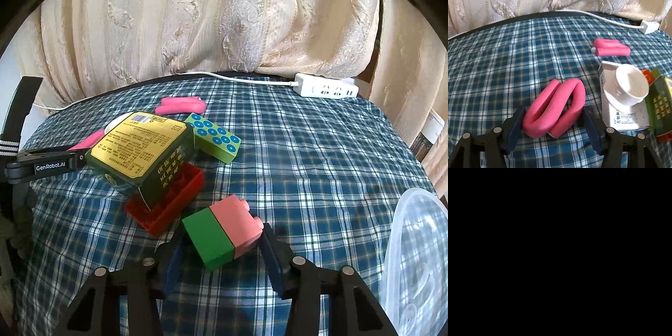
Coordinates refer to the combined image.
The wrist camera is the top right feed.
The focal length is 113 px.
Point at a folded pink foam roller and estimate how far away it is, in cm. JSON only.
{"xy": [554, 110], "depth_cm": 10.3}
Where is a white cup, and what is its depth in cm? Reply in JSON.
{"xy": [631, 87], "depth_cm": 11.1}
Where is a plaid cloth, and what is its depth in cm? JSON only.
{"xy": [480, 82], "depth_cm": 15.7}
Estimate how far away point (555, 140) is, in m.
0.11
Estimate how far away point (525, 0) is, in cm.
26.5
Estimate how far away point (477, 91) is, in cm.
14.6
